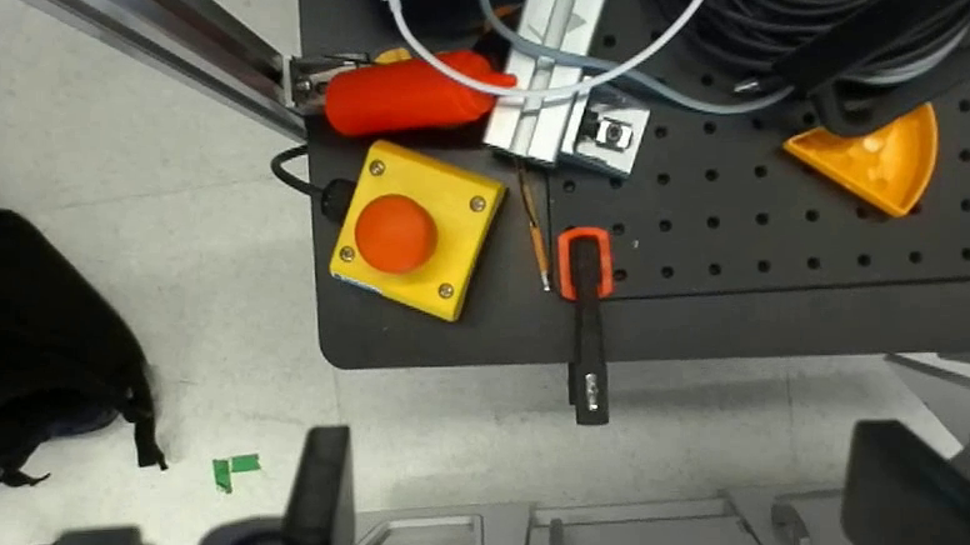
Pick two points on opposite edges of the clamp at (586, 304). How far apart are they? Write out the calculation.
True size: about 10.9 cm
Endpoints: (583, 227), (592, 423)
Size in the image = sqrt((592 - 583)^2 + (423 - 227)^2) = 196 px
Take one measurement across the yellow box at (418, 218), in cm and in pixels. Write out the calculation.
True size: about 7.7 cm
Endpoints: (389, 298), (439, 162)
Size in the image = sqrt((439 - 389)^2 + (298 - 162)^2) = 145 px
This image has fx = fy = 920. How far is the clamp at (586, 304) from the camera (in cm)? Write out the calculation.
Distance from the camera = focal length * true size / size in the image = 920 * 10.9 / 196 = 51.2 cm
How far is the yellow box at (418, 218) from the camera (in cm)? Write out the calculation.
Distance from the camera = focal length * true size / size in the image = 920 * 7.7 / 145 = 48.9 cm
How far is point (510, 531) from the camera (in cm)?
116.7
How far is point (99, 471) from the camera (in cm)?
143.1
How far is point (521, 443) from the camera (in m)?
1.327
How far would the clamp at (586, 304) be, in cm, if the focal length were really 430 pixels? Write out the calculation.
Distance from the camera = focal length * true size / size in the image = 430 * 10.9 / 196 = 23.9 cm
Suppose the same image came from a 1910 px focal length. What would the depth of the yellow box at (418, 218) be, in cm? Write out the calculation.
Distance from the camera = focal length * true size / size in the image = 1910 * 7.7 / 145 = 101.4 cm
